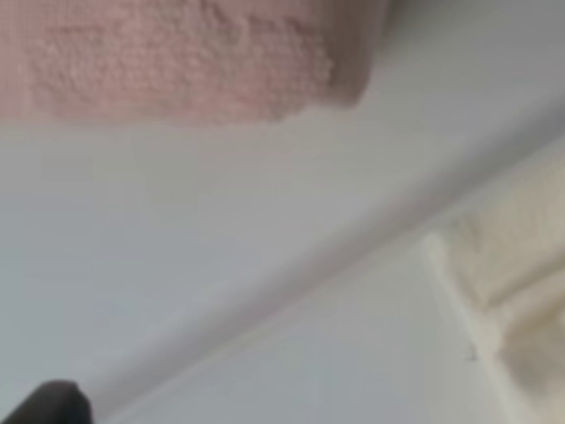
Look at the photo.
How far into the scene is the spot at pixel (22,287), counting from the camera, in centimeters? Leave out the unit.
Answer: 20.9
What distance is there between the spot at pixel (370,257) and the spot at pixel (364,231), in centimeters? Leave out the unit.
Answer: 0.6
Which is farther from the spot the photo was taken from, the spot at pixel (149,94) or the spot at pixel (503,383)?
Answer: spot at pixel (503,383)
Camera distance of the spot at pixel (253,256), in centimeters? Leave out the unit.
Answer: 21.0
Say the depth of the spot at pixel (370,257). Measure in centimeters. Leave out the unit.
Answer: 21.1
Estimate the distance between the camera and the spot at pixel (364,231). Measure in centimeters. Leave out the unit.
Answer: 20.9
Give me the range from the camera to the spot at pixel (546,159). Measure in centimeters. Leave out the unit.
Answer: 20.7
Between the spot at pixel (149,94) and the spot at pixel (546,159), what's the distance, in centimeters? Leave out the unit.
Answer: 9.5
